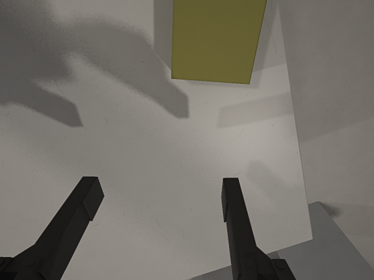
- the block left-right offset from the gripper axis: right 1.5 in
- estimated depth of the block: 5.9 in
